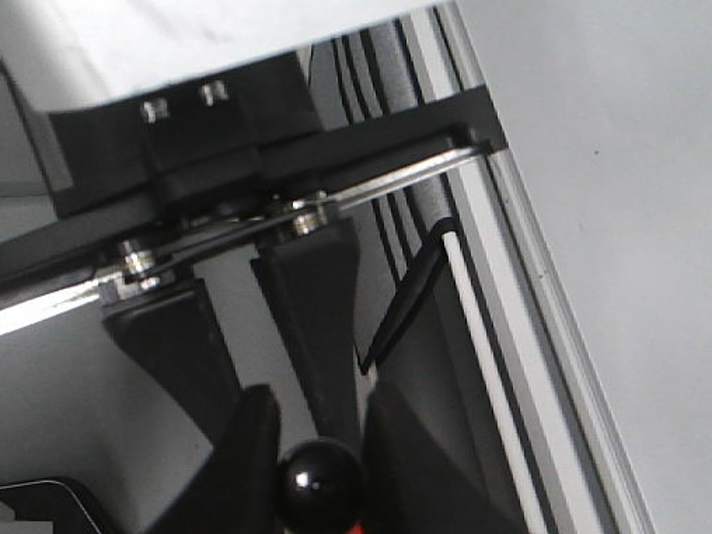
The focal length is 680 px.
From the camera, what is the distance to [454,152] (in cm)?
18.2

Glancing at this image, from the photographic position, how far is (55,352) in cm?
109.9

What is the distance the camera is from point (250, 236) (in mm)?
162

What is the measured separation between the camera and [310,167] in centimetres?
16.4

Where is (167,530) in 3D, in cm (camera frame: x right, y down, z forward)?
(-2.0, 2.8, 7.3)

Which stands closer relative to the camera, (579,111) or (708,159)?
(708,159)

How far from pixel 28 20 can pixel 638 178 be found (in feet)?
0.895

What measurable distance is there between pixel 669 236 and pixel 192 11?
0.253m

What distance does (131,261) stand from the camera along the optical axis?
155 millimetres

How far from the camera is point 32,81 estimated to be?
9.3cm

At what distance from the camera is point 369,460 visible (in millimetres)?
98

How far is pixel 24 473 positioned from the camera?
995 mm

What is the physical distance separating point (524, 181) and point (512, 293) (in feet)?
0.218

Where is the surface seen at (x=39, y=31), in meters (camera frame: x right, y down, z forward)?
(-0.040, -0.030, 0.085)

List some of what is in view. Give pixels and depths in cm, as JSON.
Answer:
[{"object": "small black ball", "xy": [320, 485], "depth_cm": 9.5}]

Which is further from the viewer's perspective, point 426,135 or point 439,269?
point 439,269

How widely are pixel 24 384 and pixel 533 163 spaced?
95.4 cm
